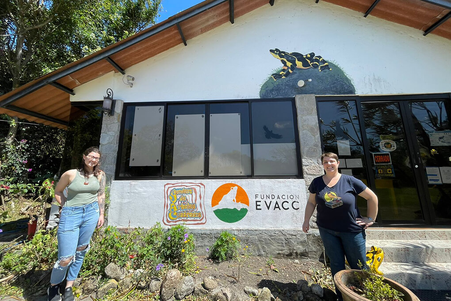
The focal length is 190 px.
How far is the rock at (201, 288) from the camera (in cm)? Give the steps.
Edges: (193, 292), (208, 292)
Physical size: about 19.9 cm
Apparent size = 208 - 193 = 15 px
Distance = focal length * physical size / apparent size = 190 * 19.9 / 15 = 252.1 cm
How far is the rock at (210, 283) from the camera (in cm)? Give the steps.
Edges: (203, 284), (217, 284)
Physical size: about 19.5 cm
Apparent size = 217 - 203 = 14 px
Distance = focal length * physical size / apparent size = 190 * 19.5 / 14 = 264.6 cm
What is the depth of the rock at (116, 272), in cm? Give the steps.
Edges: (105, 267), (124, 277)
Physical size: about 30.7 cm
Apparent size = sqrt((124 - 105)^2 + (277 - 267)^2) = 21 px
Distance = focal length * physical size / apparent size = 190 * 30.7 / 21 = 277.8 cm
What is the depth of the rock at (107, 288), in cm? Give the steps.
Edges: (95, 298), (116, 281)
Physical size: about 35.6 cm
Apparent size = sqrt((116 - 95)^2 + (298 - 281)^2) = 27 px
Distance = focal length * physical size / apparent size = 190 * 35.6 / 27 = 250.5 cm
